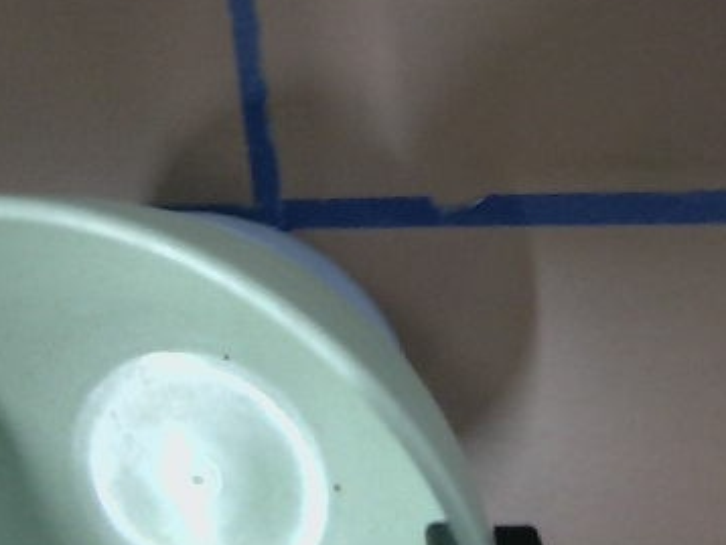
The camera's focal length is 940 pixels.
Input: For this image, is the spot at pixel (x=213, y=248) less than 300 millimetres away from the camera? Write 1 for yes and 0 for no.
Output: 1
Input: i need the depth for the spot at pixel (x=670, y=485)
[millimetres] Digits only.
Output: 280
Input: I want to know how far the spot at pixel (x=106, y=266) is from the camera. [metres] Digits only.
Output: 0.169
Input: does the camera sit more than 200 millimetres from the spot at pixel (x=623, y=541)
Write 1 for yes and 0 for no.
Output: 1
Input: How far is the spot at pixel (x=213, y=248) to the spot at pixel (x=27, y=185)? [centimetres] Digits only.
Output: 19.9
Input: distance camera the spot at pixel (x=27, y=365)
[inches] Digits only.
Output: 7.7
